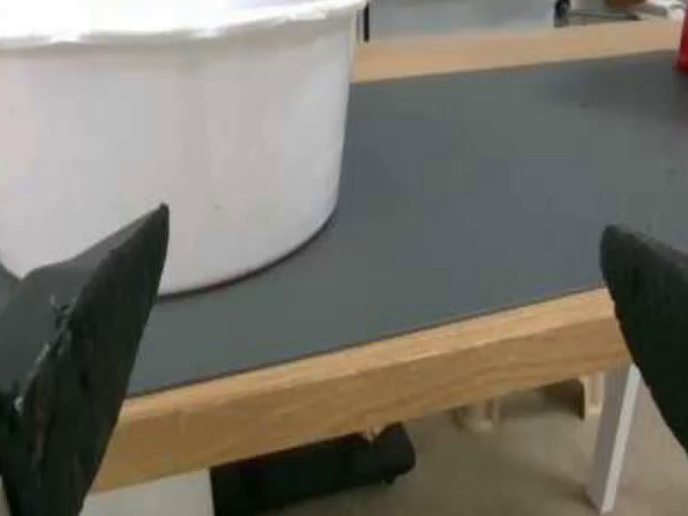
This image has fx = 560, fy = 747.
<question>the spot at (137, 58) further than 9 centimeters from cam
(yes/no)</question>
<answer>Yes.</answer>
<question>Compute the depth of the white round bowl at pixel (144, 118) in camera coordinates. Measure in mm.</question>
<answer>231 millimeters.</answer>
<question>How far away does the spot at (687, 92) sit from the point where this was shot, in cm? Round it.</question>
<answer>54 centimeters.</answer>
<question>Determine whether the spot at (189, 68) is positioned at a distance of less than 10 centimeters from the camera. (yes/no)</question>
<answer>No.</answer>
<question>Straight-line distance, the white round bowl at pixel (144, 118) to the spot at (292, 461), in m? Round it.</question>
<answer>1.11 meters.</answer>
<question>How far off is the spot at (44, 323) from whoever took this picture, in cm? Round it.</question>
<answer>9 centimeters.</answer>
